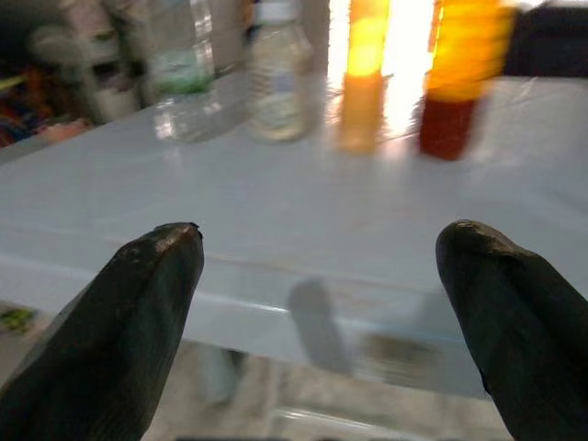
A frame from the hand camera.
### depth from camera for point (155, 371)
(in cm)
7.0 centimeters

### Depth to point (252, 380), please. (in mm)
934 millimeters

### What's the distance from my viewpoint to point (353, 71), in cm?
34.6 centimeters

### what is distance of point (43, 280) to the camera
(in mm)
225 millimeters

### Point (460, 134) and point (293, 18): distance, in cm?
18.4 centimeters

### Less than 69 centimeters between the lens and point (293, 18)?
Yes

